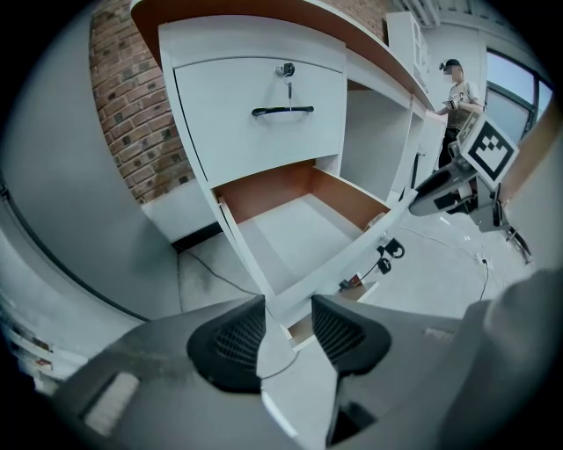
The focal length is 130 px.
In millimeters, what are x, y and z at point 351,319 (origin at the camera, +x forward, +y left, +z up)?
(63, -39, -53)

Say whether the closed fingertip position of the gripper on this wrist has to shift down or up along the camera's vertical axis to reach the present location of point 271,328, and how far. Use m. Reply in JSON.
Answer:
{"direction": "down", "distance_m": 0.304}

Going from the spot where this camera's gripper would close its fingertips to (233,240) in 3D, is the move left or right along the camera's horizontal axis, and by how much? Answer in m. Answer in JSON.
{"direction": "left", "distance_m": 0.117}

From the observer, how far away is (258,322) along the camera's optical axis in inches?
3.65

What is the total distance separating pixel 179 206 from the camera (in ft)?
1.893

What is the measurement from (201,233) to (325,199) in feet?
2.329

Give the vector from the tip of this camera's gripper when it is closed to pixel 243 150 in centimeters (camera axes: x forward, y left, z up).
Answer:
(7.7, 7.3, 17.6)

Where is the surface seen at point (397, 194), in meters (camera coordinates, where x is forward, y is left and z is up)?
(0.824, -0.865, 0.260)

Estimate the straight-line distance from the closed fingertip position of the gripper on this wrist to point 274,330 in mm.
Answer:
427

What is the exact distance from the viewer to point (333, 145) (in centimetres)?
26.7

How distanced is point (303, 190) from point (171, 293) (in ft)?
2.155

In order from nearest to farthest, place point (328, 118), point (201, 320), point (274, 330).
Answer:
point (201, 320) → point (328, 118) → point (274, 330)

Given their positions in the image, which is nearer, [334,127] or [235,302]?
[235,302]

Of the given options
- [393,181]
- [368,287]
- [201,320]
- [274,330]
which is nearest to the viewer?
[201,320]

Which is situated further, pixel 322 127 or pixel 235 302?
pixel 322 127

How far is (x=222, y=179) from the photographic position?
0.644ft

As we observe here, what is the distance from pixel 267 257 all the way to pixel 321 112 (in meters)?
0.301

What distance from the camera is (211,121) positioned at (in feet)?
0.455

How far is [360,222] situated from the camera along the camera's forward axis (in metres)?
0.289

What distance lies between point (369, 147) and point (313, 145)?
63.1cm

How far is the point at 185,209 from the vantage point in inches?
23.74

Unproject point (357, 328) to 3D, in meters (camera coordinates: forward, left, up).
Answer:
(0.057, -0.040, -0.055)

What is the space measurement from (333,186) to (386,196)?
587 mm

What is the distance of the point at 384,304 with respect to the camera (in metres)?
0.412

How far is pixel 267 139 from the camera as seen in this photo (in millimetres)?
195

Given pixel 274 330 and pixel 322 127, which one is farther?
pixel 274 330

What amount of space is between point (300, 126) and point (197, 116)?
0.553 ft
